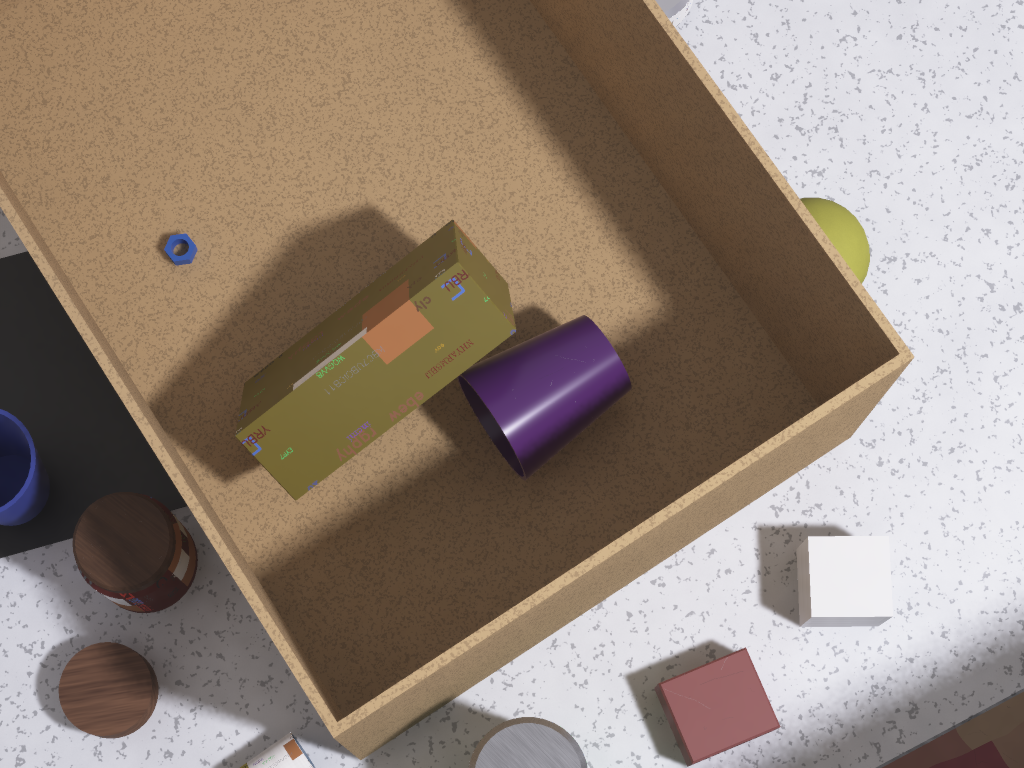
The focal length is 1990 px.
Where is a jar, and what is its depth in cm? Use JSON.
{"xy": [135, 552], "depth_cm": 125.7}
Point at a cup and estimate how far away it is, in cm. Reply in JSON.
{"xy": [545, 392], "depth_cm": 129.8}
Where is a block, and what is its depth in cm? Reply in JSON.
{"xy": [716, 706], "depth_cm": 129.5}
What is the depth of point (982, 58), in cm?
144.4
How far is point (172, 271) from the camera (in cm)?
139.9
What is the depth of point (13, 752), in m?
1.322
